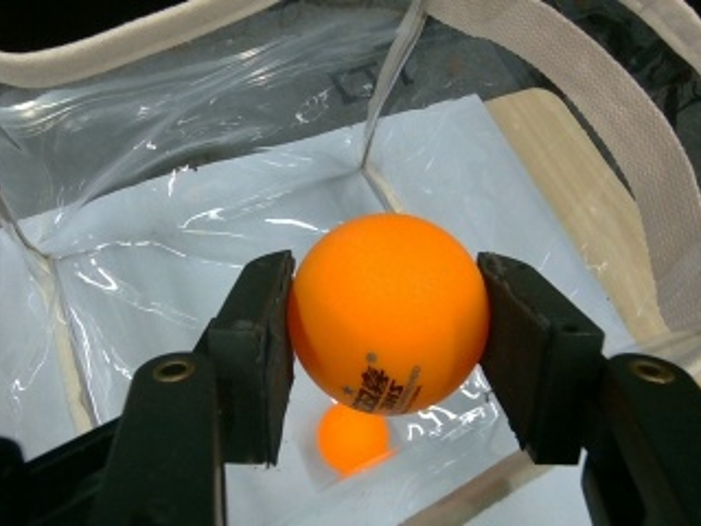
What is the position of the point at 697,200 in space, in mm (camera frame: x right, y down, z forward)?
(128, -23, 176)

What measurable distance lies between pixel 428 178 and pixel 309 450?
0.705 ft

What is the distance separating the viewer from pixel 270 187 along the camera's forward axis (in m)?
0.344

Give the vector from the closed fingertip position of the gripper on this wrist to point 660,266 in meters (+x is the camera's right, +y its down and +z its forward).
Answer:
(0.113, -0.005, 0.073)

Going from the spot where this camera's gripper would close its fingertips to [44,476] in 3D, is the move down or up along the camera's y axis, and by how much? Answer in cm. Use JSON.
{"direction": "down", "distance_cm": 2.2}

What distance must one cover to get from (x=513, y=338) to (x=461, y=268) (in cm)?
1.5

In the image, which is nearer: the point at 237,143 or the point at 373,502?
the point at 373,502

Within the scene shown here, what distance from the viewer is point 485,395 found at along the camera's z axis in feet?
1.018

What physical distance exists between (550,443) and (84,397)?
0.911 ft

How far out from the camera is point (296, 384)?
11.66 inches

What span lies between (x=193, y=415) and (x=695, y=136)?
163.7 centimetres

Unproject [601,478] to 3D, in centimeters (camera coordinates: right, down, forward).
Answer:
(3.6, 3.1, 6.8)

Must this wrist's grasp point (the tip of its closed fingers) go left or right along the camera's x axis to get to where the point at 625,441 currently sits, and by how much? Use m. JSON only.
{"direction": "right", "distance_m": 0.027}

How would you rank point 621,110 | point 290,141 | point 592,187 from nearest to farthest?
1. point 621,110
2. point 290,141
3. point 592,187

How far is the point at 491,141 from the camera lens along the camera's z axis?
0.396 m

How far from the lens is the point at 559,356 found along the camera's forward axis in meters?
0.070

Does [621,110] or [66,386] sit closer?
[621,110]

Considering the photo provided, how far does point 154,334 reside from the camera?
296 mm

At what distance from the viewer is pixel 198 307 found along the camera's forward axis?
1.002ft

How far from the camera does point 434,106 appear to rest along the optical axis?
40.0cm

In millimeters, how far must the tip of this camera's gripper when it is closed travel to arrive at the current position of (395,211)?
243

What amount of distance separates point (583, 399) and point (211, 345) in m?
0.057

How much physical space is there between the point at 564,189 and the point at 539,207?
3.5 cm

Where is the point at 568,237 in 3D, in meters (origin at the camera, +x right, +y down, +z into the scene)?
(0.171, -0.020, 0.374)

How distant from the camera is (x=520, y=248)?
14.14 inches

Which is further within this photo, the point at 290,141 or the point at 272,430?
the point at 290,141

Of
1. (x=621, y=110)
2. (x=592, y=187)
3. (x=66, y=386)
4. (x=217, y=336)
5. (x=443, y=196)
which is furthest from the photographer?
(x=592, y=187)
